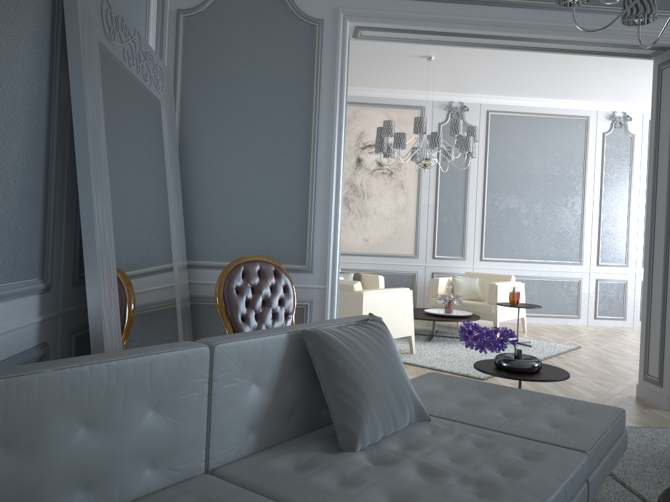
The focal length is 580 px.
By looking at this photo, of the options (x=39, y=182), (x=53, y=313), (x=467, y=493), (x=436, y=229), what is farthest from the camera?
(x=436, y=229)

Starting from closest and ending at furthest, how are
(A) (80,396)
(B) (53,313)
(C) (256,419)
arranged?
(A) (80,396) → (C) (256,419) → (B) (53,313)

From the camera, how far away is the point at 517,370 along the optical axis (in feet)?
8.25

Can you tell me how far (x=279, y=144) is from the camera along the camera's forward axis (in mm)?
3284

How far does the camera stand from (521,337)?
591cm

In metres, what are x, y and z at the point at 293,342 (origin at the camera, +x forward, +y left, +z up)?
(1.65, 0.12, -0.29)

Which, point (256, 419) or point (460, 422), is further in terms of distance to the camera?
point (460, 422)

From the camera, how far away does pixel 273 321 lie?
9.92ft

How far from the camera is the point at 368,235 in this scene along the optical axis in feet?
22.9

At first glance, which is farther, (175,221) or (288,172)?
(288,172)

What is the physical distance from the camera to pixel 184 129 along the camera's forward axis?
325 centimetres

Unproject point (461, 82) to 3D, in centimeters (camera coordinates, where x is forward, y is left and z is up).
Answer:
(646, -141, 177)

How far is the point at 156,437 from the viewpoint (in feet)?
4.22

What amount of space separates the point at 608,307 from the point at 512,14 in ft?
16.3

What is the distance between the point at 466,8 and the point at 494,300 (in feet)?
10.9

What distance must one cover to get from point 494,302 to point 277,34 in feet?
12.3

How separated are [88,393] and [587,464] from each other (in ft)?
4.34

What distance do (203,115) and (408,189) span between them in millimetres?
4093

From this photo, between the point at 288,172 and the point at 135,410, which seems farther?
the point at 288,172

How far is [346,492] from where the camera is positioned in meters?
1.31

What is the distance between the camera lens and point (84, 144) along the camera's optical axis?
68.8 inches

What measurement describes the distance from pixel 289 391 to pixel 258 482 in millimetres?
335

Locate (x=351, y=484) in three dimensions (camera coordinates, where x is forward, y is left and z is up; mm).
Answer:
(1360, -38, -572)
